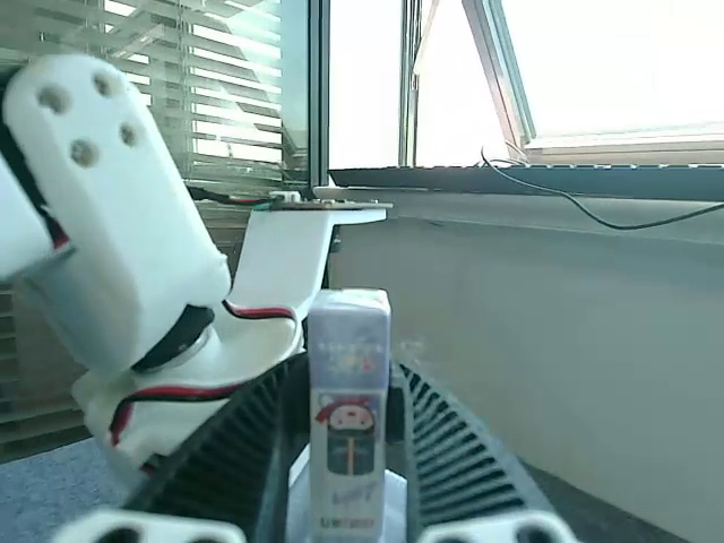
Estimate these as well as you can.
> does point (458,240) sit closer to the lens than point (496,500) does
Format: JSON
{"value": false}
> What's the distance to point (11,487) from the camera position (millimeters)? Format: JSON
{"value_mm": 475}
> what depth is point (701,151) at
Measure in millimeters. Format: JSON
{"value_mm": 705}
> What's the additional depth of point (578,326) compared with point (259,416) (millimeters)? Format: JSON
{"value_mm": 358}
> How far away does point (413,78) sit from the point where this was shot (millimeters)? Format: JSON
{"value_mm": 884}
